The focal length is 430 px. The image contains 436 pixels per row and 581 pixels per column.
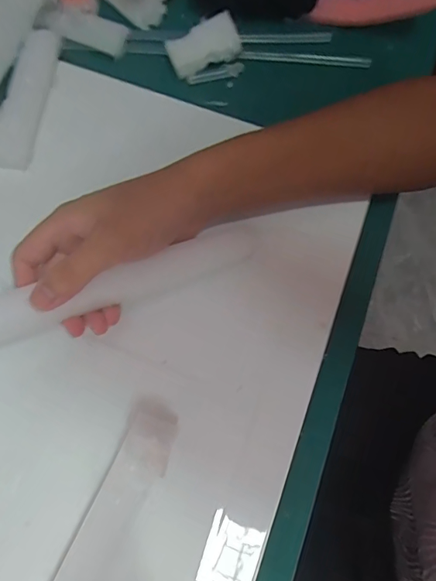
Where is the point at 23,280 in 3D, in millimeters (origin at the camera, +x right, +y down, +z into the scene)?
(-128, -7, 283)

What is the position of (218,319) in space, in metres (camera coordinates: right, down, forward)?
(0.000, 0.021, 0.308)

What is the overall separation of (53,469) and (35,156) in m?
0.237

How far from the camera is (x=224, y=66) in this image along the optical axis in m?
0.374

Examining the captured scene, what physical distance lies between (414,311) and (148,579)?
979 millimetres

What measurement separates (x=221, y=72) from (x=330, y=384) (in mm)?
276

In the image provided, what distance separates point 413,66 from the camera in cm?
44.6

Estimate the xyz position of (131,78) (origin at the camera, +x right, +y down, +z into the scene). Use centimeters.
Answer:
(-7.4, -18.0, 36.7)

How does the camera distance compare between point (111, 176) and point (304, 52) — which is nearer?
point (111, 176)

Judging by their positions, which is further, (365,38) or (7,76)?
(365,38)

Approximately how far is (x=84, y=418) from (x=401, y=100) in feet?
1.032

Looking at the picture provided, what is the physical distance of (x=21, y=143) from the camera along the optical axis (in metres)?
0.343

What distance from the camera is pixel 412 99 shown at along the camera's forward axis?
0.303 m

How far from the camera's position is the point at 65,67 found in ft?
1.204

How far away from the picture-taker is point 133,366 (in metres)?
0.307

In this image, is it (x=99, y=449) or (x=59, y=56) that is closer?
(x=99, y=449)

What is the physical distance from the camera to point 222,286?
312mm

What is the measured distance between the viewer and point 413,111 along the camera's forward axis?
30.5 cm

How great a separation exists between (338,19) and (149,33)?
0.552 feet

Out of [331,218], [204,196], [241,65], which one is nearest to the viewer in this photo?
[204,196]

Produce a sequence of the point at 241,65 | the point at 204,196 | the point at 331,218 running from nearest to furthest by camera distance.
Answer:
the point at 204,196 → the point at 331,218 → the point at 241,65

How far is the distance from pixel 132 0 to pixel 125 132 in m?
0.121

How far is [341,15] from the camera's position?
38.4 cm
